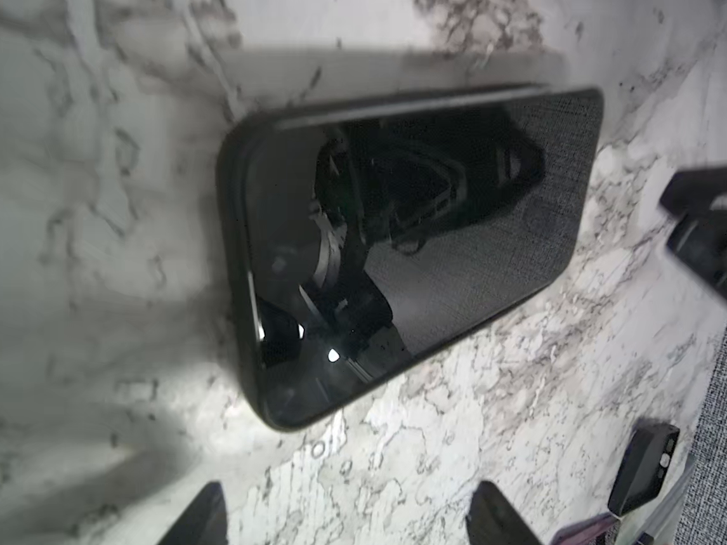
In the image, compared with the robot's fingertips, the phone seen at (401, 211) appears higher.
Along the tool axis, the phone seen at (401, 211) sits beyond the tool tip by 43 mm.
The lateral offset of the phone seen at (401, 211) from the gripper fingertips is 16 mm to the right.
